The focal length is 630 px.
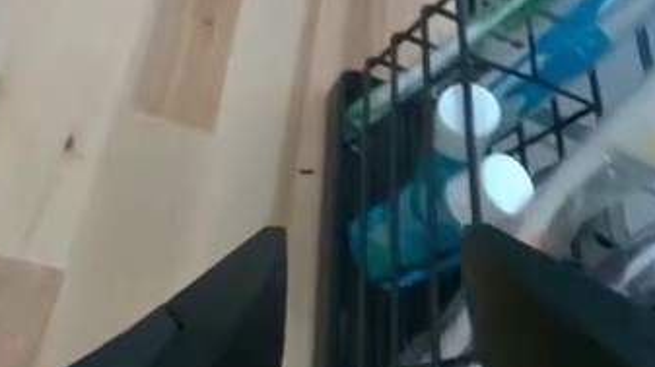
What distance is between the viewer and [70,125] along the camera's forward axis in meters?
0.252

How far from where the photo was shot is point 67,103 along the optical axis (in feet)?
0.833

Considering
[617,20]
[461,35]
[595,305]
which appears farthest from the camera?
[461,35]

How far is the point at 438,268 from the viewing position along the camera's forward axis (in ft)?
0.750

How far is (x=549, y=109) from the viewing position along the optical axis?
278 mm

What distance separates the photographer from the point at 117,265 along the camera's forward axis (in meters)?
0.243

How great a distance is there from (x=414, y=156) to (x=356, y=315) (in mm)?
70

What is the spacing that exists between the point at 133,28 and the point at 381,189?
13.4 cm

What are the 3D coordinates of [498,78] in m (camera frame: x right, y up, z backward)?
(0.067, 0.041, -0.245)

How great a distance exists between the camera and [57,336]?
0.738 feet

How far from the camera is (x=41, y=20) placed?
0.855ft

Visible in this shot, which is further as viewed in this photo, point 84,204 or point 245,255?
point 84,204

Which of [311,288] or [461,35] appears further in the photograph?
[311,288]

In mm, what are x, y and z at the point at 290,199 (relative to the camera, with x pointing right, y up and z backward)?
(-17, -7, -291)

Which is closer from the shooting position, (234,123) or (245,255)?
(245,255)

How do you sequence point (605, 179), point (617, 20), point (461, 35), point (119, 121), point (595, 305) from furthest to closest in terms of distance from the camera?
1. point (119, 121)
2. point (461, 35)
3. point (617, 20)
4. point (605, 179)
5. point (595, 305)

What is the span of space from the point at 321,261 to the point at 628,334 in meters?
0.224

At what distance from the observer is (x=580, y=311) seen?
73 mm

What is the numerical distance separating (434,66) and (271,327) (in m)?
0.187

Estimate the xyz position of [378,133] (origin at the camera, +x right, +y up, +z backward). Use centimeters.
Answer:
(2.3, 2.3, -28.6)

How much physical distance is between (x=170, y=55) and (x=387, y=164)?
0.111m

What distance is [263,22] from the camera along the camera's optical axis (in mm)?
319

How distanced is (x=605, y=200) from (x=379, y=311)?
0.125 metres
